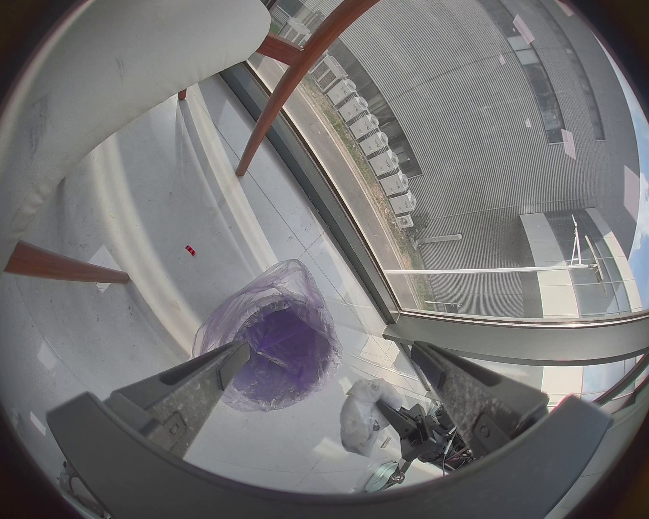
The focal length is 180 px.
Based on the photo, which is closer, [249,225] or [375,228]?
[249,225]

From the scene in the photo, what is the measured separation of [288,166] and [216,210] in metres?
0.301

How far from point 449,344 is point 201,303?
95.0 centimetres

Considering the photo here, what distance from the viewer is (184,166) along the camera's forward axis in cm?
36.4

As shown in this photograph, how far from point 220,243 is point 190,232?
0.291 ft

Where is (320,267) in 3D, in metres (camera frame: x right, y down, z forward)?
(-0.020, 0.025, 0.683)

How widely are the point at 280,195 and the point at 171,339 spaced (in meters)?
0.538

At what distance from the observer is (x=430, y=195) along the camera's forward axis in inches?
19.11

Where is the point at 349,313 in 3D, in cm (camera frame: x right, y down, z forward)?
(10.8, 24.4, 79.1)

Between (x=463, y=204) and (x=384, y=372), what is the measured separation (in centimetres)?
106.9

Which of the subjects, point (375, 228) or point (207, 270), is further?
point (375, 228)

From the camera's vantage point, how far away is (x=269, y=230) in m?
0.544

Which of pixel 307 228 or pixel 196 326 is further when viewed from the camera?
pixel 307 228

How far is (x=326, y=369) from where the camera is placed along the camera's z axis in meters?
0.336

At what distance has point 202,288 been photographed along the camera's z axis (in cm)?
40.7

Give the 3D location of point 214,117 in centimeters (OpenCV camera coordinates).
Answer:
(-36.1, -46.2, 40.2)

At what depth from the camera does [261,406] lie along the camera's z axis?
0.261 m

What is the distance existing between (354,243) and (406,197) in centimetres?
28.0

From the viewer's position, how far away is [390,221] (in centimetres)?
63.6

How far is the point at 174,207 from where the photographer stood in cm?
35.7

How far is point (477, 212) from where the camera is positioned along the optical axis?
0.449 metres
